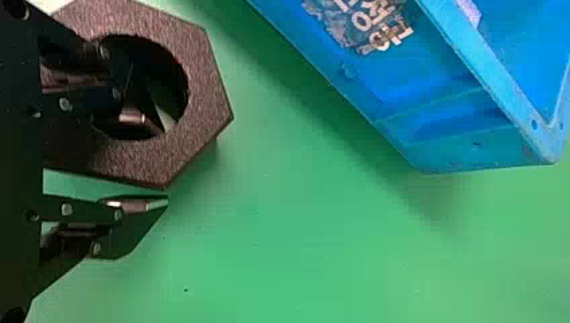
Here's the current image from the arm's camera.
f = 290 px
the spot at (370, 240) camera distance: 242 millimetres
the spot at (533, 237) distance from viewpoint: 339 millimetres
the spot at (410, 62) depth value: 191 millimetres
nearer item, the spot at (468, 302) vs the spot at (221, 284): The spot at (221, 284)
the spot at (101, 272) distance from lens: 162 millimetres
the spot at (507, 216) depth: 323 millimetres
